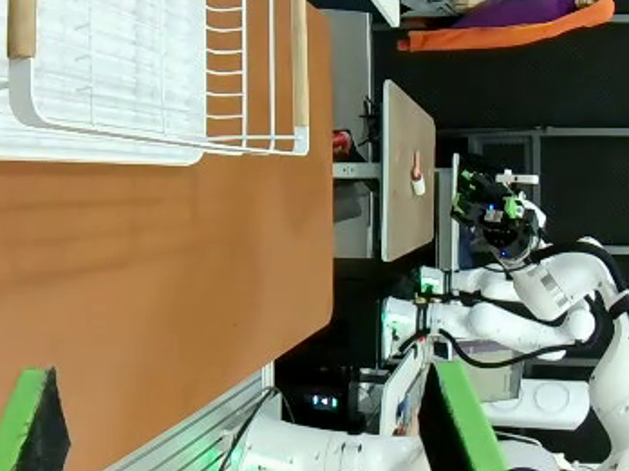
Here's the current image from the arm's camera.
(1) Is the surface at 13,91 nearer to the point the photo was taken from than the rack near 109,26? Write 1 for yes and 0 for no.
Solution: 1
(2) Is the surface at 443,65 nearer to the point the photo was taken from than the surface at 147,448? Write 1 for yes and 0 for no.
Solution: 0
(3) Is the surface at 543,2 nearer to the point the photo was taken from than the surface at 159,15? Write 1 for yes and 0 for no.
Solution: 0
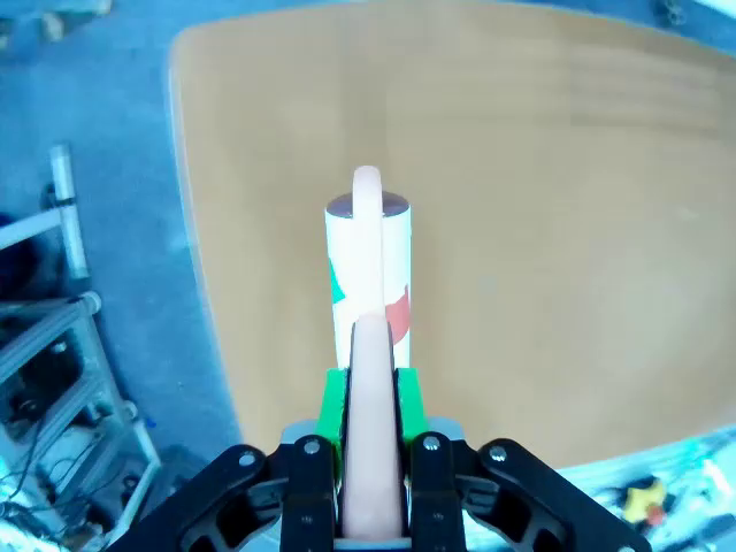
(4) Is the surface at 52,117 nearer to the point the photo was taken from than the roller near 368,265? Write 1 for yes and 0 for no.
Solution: 0
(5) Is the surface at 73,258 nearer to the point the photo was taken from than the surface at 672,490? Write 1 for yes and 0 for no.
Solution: 0
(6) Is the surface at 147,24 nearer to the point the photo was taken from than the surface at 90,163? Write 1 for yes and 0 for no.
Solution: 1
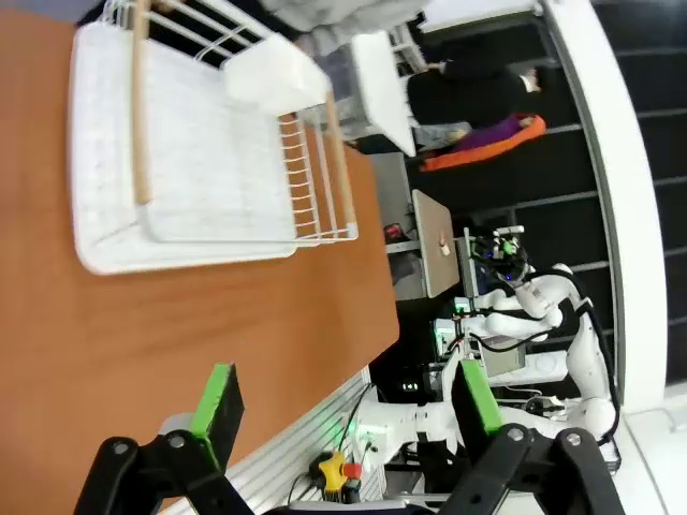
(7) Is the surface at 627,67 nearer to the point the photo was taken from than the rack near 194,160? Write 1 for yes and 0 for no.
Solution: 0
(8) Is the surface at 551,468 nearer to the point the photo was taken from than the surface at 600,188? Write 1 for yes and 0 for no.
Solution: 1
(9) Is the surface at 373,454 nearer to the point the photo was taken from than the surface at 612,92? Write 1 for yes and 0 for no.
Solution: 1
